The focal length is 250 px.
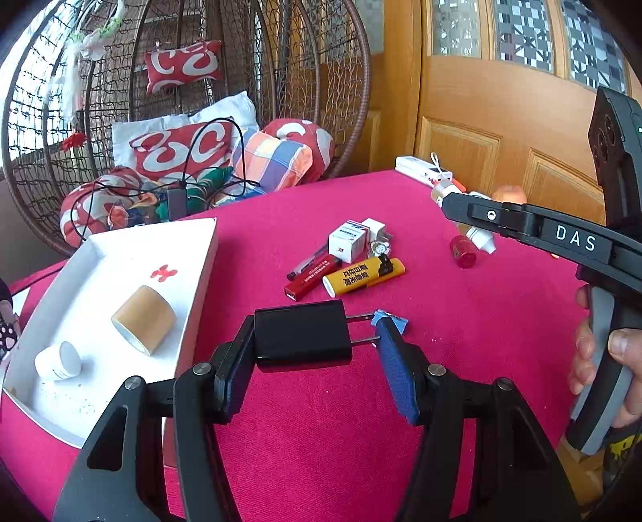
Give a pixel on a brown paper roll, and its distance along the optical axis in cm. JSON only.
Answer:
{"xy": [143, 324], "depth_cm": 16.7}

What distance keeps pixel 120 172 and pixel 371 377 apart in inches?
31.81

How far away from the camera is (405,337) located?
8.36 inches

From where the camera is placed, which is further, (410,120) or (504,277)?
(410,120)

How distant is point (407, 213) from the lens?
0.409 meters

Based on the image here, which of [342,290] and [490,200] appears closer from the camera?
[490,200]

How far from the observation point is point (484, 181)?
0.470 m

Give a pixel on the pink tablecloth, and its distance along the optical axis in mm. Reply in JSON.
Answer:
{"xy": [462, 321], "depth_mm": 222}

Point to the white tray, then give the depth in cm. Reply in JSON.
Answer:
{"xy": [201, 281], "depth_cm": 22.4}

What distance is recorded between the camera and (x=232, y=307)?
24.0 cm

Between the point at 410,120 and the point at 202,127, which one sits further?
the point at 202,127

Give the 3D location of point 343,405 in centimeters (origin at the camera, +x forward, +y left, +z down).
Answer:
(16.4, -1.9, 10.8)

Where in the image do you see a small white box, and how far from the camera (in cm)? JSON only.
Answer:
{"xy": [348, 242], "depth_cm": 28.3}

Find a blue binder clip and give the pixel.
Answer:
(401, 325)

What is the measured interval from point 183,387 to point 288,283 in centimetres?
20.9

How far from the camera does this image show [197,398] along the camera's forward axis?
6.1cm

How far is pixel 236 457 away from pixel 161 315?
135 millimetres

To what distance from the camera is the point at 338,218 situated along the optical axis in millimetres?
390

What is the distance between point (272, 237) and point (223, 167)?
0.513 m

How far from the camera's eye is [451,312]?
0.765 feet

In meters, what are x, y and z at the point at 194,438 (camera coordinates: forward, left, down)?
(0.046, 0.032, 0.045)

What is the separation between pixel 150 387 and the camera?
66 millimetres

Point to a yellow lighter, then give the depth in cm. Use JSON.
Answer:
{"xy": [363, 277], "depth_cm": 24.8}
